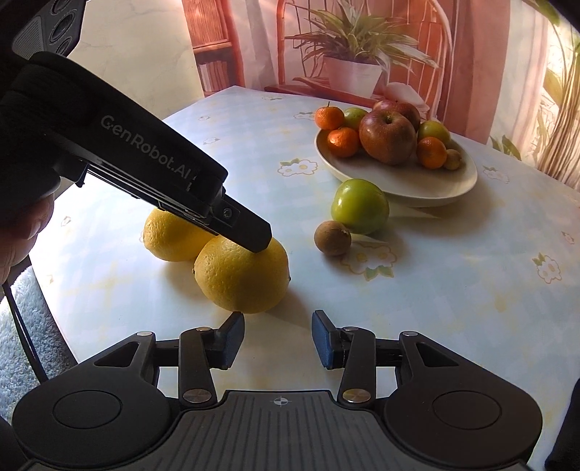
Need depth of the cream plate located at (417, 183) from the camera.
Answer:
26.1 cm
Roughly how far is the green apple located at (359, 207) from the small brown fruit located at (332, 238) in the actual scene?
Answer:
3.3 cm
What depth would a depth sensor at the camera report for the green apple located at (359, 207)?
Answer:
20.0 cm
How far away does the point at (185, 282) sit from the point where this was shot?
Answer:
21.5 cm
